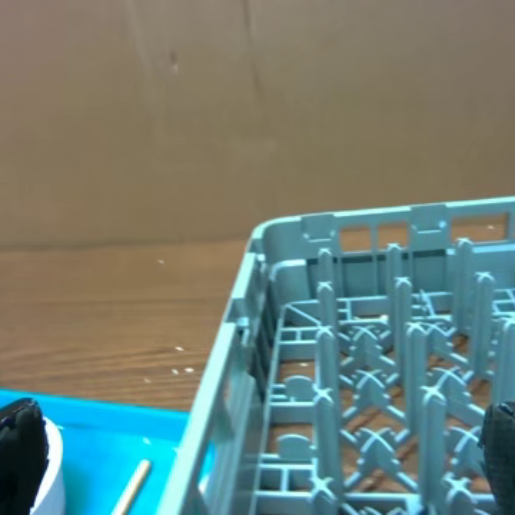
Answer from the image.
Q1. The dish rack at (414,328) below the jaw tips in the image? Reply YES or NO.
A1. NO

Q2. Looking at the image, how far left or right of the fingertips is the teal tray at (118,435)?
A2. 0.111 m left

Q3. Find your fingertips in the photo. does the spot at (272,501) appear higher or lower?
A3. Lower

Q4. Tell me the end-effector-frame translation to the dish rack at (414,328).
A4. 0.084 m right; 0.076 m down; 0.151 m forward

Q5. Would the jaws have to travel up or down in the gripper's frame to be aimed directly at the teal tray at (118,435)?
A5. Down

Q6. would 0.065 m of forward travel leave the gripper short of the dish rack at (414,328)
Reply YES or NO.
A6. YES

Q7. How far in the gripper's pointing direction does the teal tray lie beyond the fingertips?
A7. 0.186 m

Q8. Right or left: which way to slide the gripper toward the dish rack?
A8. Right

